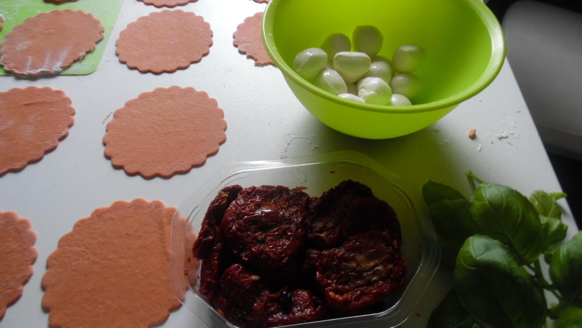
Could a parallel gripper set to 4.3 cm close around the basil sprig? Return a boolean.

False

Tell me how wide the scalloped edge dough round located at column 112, row 268 is.

9.5 cm.

What size is the mozzarella ball pile along its longest edge?

8.2 cm.

The uncooked ravioli dough located at column 165, row 132 length?

8.4 cm.

Compute the norm of the vector from the scalloped edge dough round located at column 112, row 268 to the mozzarella ball pile located at column 363, row 68.

19.2 cm.

how far away is the uncooked ravioli dough located at column 165, row 132 from the camera in this shot

32.4 cm.

